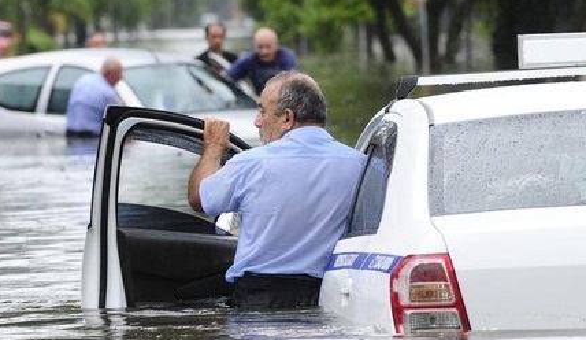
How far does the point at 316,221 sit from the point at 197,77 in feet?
50.5

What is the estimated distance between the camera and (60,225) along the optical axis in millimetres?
17642

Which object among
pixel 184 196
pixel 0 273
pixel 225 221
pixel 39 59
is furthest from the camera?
pixel 39 59

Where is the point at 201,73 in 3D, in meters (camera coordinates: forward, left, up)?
(25.20, 0.87, 0.92)

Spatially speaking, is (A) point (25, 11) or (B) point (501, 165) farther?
(A) point (25, 11)

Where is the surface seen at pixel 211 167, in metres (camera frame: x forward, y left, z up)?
(10.04, 0.31, 0.01)

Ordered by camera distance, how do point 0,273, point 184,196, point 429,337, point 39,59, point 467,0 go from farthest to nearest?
point 467,0
point 39,59
point 184,196
point 0,273
point 429,337

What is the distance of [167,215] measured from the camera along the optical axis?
11.1 m

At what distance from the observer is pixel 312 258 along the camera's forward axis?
979 cm

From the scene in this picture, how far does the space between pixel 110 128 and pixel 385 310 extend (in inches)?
88.2

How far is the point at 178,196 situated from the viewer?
767 inches

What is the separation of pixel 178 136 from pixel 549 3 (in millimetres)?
28480

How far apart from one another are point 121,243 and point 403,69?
43279 millimetres

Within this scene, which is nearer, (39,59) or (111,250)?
(111,250)

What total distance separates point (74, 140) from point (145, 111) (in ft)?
49.9

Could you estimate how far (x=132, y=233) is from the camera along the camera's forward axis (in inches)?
425

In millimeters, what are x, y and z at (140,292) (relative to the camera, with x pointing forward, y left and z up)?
(10927, 632, -507)

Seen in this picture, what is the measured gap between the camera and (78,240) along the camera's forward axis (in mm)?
16327

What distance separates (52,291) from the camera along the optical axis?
1310 centimetres

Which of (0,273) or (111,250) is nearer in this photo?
(111,250)

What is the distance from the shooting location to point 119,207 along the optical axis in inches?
425

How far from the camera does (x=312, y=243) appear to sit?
9.76 meters

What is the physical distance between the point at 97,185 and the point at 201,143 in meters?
0.44
